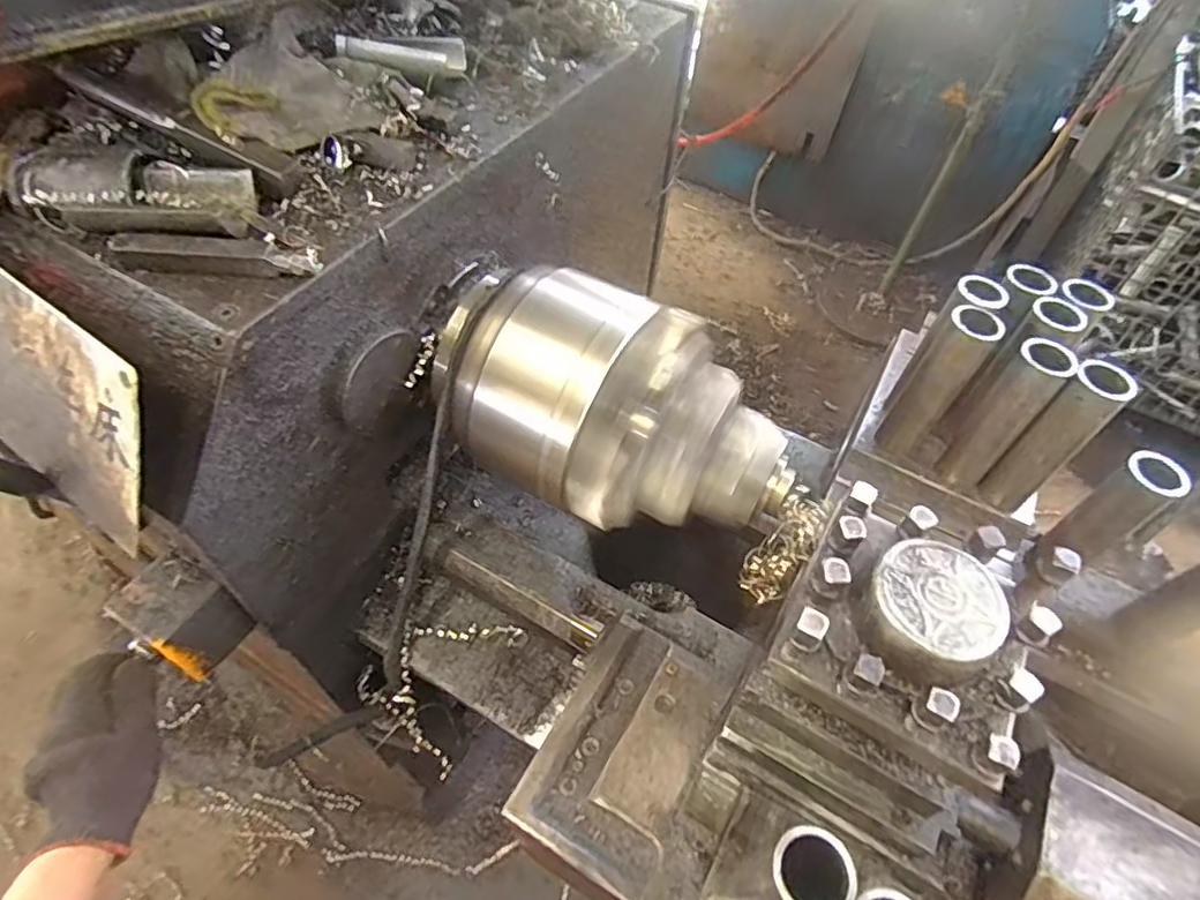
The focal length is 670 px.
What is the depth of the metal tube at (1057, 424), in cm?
62.0
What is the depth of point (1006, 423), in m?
0.610
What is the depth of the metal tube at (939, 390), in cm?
63.9
